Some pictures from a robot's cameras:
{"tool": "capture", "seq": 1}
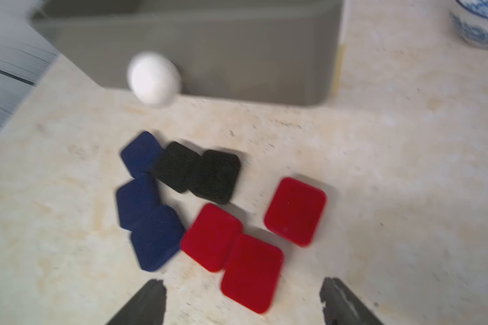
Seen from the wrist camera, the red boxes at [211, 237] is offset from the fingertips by 3.7 cm to the left.
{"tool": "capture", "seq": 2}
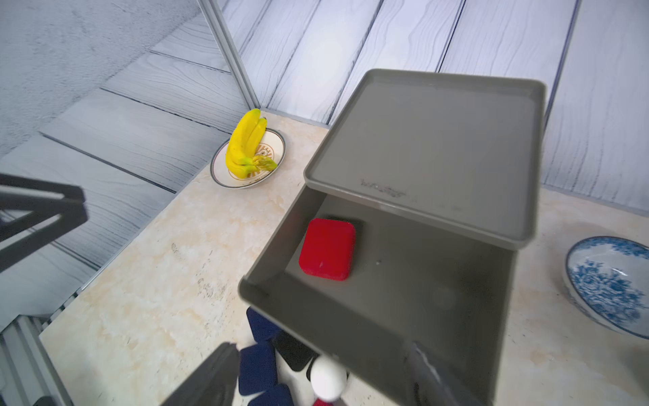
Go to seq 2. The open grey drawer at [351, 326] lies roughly 13.2 cm from the fingertips.
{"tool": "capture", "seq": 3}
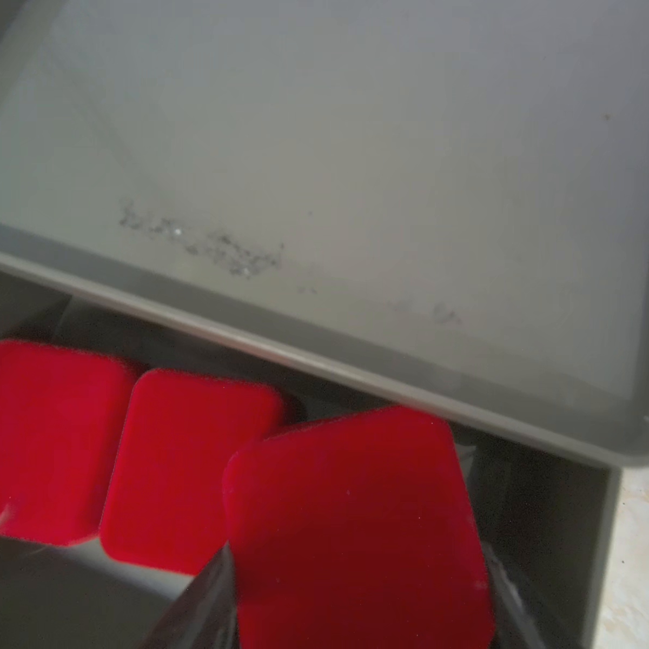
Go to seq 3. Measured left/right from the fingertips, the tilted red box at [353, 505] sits 0.2 cm to the left.
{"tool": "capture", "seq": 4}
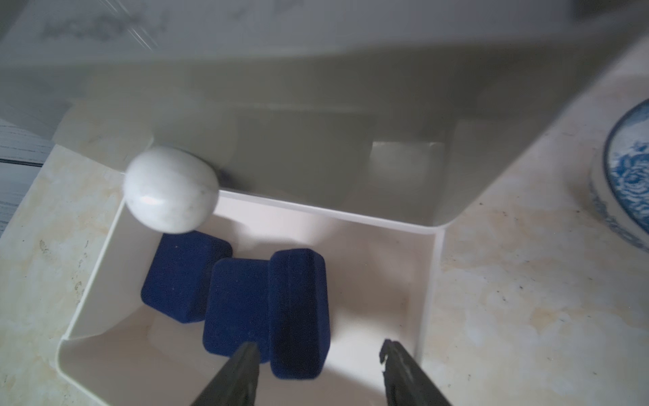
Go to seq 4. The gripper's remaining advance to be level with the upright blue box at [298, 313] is 2.7 cm.
